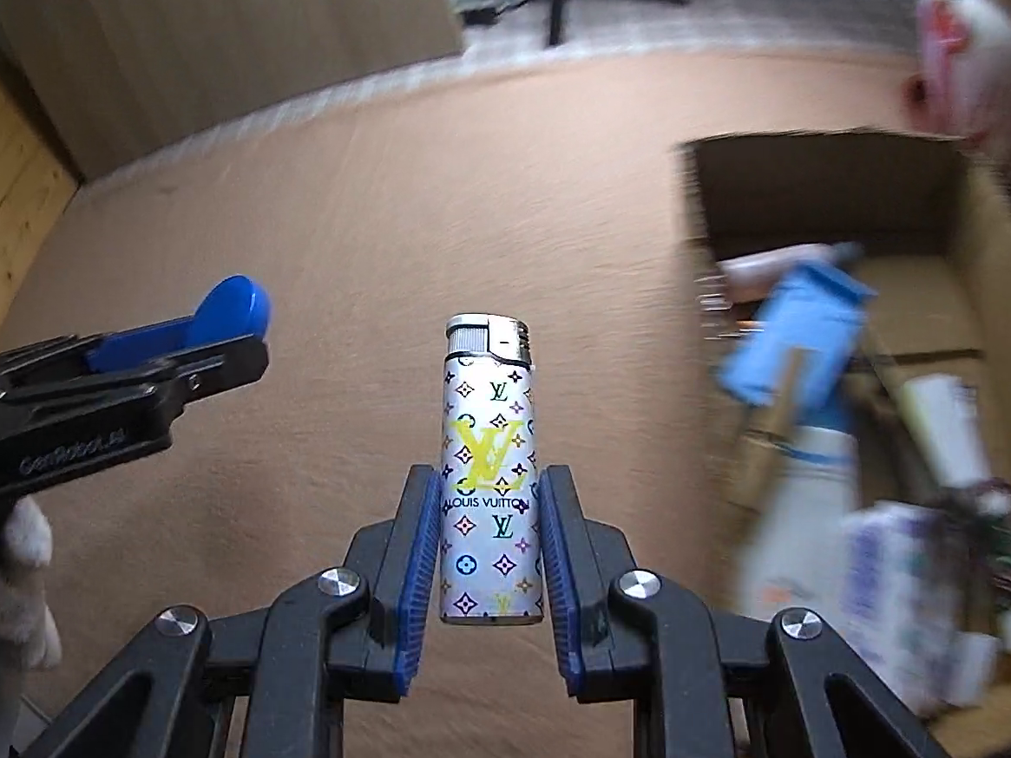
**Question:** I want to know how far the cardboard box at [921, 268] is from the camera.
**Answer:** ~8.4 inches

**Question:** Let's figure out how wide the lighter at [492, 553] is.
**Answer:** ~0.8 inches

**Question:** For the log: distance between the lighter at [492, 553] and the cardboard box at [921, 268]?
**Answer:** ~10.4 inches

